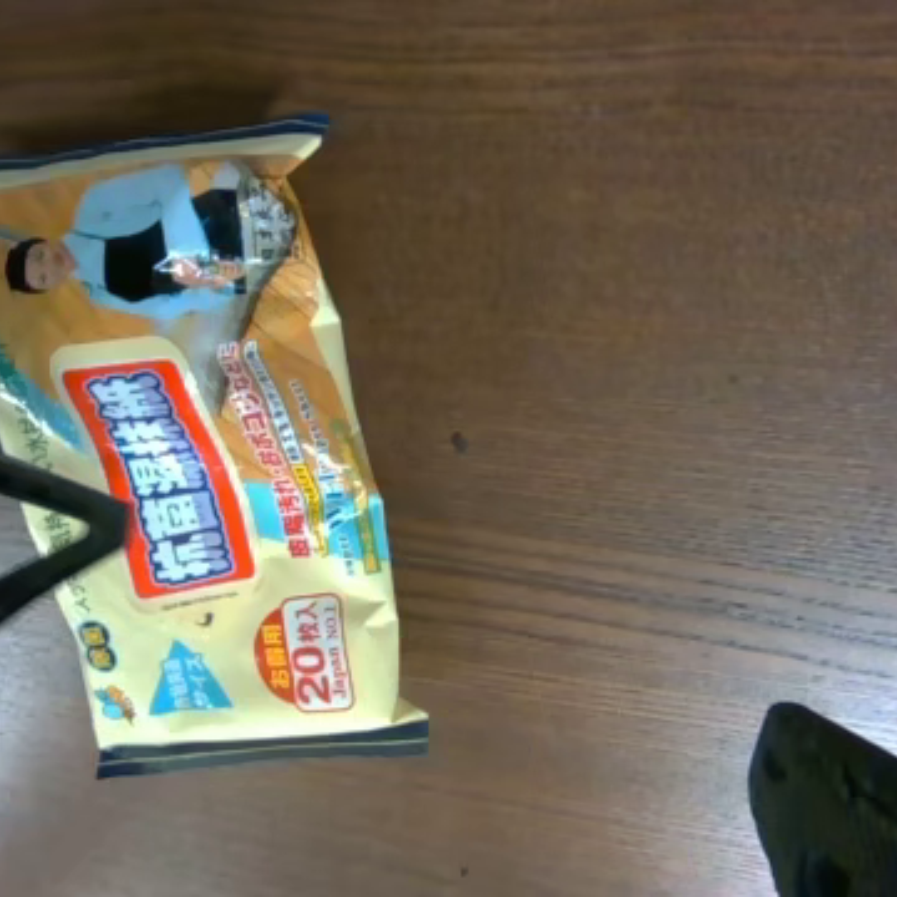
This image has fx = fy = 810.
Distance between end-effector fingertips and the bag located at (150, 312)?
0.184 m
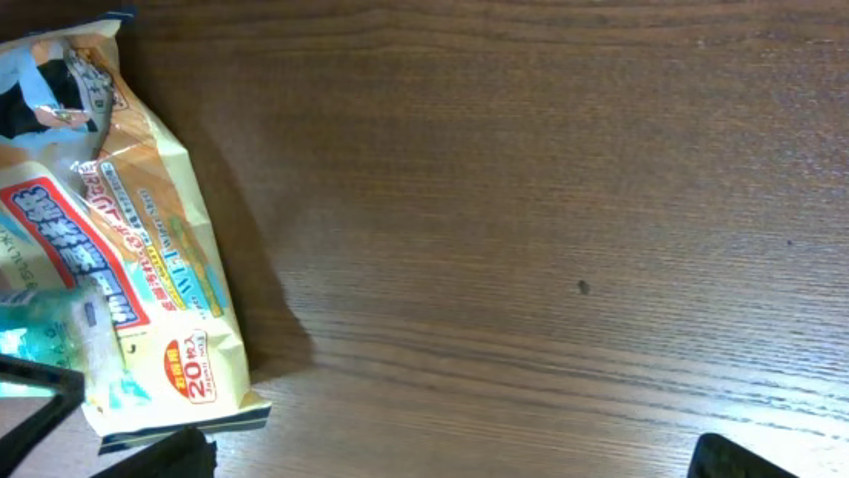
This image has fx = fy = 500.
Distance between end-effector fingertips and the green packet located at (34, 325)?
0.242 m
